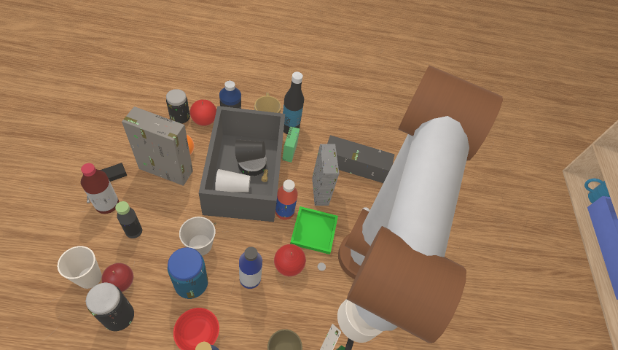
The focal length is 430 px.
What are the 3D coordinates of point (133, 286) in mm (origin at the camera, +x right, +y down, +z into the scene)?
(-437, 278, 1071)

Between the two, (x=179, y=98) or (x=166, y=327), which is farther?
(x=179, y=98)

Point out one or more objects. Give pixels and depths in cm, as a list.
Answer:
- cup (197, 234): 116.0 cm
- jar (178, 106): 129.6 cm
- bottle (286, 200): 113.9 cm
- bowl (195, 328): 103.2 cm

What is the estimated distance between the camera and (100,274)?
1067mm

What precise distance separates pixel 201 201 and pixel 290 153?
31.0 cm

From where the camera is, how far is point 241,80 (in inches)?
59.11

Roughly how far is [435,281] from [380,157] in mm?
819

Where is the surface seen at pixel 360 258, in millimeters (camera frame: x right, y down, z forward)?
(132, 215, 1112)

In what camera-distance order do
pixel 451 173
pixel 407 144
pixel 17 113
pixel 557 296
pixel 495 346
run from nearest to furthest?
pixel 451 173
pixel 407 144
pixel 495 346
pixel 557 296
pixel 17 113

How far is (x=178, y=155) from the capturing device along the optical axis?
112.9 cm

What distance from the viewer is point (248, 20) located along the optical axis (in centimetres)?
168.3

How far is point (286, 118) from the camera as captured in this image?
1.337 m

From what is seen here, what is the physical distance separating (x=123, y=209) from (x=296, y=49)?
904 millimetres

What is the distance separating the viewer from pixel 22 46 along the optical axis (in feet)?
4.803

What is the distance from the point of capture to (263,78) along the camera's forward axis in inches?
59.85

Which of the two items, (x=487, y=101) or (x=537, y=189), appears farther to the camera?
(x=537, y=189)

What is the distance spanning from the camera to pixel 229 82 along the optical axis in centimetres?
129.8

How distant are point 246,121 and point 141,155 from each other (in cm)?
31.5
